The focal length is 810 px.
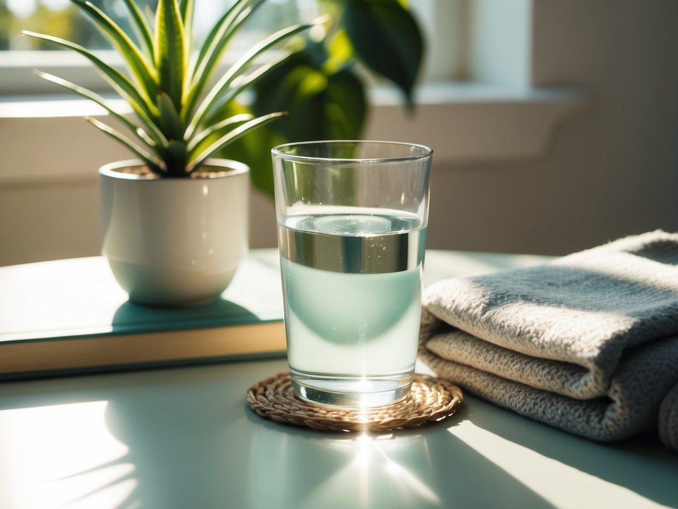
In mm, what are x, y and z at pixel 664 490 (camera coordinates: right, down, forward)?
(161, 117, 401)

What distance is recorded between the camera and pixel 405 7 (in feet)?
4.11

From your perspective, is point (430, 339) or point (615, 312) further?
point (430, 339)

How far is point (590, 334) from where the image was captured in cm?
44

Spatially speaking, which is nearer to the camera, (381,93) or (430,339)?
(430,339)

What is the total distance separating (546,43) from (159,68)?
1.12 meters

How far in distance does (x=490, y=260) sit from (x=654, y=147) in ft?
3.42

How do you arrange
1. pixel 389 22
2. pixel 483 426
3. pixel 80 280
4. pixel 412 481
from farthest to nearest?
1. pixel 389 22
2. pixel 80 280
3. pixel 483 426
4. pixel 412 481

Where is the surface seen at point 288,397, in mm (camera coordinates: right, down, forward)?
(-32, 90, 512)

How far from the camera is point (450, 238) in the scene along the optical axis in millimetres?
1661

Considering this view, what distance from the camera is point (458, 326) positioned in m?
0.53

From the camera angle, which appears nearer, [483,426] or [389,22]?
[483,426]

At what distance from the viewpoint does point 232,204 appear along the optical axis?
0.66 metres

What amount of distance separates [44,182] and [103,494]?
3.41ft

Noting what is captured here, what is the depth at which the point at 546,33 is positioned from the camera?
1580 millimetres

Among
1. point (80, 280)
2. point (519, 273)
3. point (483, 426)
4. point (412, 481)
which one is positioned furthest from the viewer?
point (80, 280)

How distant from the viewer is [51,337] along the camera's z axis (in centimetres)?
57

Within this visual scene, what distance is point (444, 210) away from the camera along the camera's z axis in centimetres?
163

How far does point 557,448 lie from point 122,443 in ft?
0.80

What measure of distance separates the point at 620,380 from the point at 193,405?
0.85 feet

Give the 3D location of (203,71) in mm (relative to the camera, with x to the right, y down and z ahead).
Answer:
(-110, -148, 662)

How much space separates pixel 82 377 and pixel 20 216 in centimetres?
86

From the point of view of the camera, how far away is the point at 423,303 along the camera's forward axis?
55 cm
